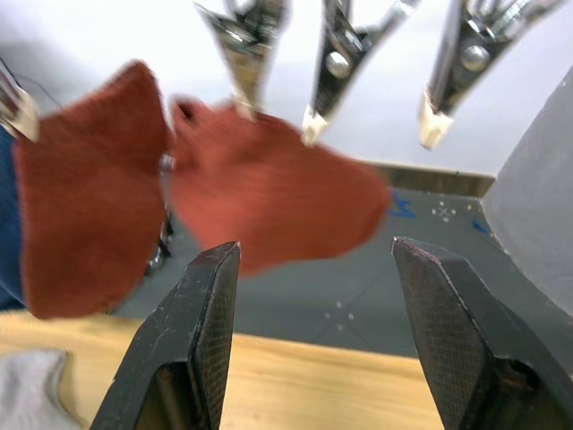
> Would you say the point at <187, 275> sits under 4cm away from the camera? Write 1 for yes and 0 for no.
0
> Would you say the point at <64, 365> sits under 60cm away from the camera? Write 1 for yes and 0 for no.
1
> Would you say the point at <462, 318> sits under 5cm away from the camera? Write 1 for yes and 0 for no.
0
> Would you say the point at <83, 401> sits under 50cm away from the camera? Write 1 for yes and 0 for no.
1
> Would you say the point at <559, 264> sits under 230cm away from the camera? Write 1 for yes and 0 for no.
1
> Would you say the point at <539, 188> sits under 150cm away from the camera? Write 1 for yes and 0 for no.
1
